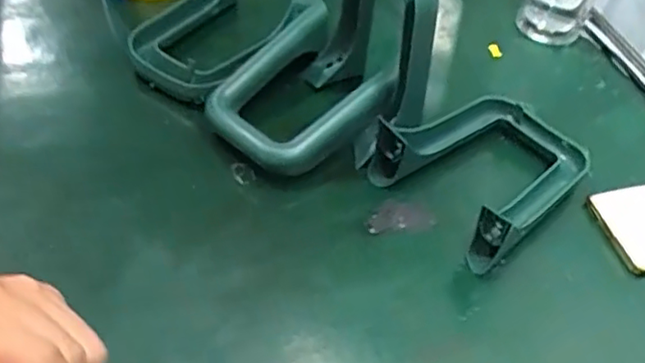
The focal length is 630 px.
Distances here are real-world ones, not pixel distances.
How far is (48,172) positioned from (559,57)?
0.50m

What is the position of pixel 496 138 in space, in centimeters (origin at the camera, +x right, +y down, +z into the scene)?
(14.9, -3.7, 53.6)

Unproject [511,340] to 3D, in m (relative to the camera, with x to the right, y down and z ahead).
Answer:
(0.126, 0.106, 0.416)

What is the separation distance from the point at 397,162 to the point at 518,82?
0.649ft

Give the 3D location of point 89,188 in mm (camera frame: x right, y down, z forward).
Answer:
(-177, 5, 480)

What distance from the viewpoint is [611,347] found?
16.45 inches

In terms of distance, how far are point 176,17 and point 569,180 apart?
0.38 meters

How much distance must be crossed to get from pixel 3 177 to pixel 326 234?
10.00 inches

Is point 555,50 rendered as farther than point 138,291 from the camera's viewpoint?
Yes

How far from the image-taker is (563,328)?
1.395 feet

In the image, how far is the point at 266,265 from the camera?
1.417ft

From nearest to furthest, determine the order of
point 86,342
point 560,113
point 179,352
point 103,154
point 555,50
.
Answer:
point 86,342
point 179,352
point 103,154
point 560,113
point 555,50

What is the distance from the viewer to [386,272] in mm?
442

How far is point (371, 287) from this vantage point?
432 mm

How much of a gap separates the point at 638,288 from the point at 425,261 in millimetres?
157

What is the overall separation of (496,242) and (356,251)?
10.0cm

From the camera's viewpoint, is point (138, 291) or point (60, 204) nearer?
point (138, 291)

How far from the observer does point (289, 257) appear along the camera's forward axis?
1.444 ft

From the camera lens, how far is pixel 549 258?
0.46 meters

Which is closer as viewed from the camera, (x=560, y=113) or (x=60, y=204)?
(x=60, y=204)

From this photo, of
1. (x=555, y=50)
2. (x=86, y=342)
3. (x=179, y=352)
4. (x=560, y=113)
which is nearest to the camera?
(x=86, y=342)

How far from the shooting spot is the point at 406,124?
49.9cm

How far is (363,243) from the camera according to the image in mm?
458
